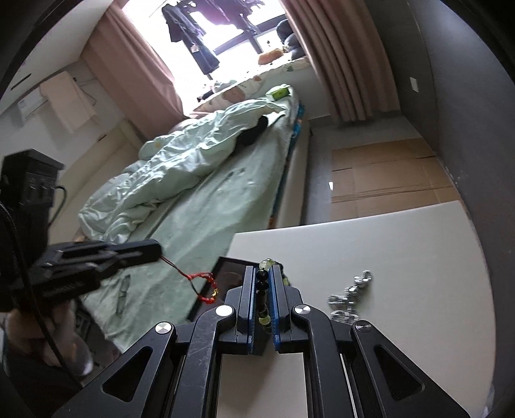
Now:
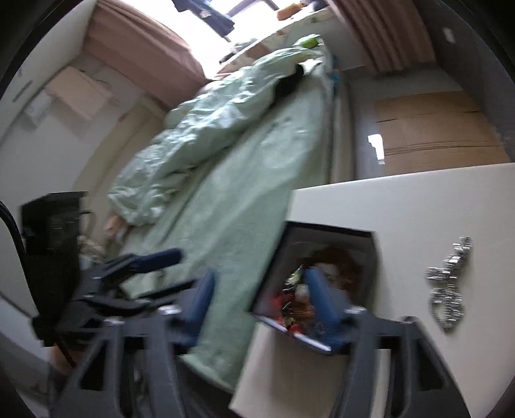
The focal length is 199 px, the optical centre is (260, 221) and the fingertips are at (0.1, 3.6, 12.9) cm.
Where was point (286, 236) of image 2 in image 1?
[218, 268]
